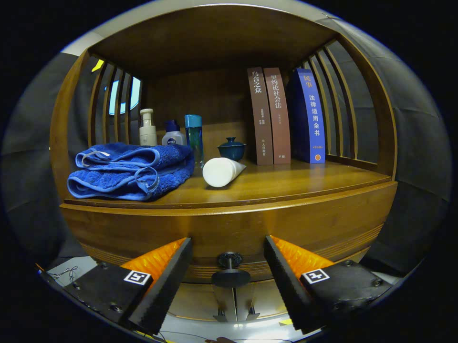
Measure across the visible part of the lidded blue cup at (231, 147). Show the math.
Physical size ~ 6.2 cm
Opposite edges: (220, 144), (245, 152)
Apparent size = sqrt((245 - 220)**2 + (152 - 144)**2) = 26 px
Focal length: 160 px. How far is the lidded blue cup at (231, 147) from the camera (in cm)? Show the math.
Distance = focal length * physical size / apparent size = 160 * 6.2 / 26 = 38.2 cm
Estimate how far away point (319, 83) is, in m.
0.282
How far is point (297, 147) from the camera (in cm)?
37.2
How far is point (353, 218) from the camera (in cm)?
13.5
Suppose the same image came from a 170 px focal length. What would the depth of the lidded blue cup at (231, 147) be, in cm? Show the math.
Distance = focal length * physical size / apparent size = 170 * 6.2 / 26 = 40.5 cm
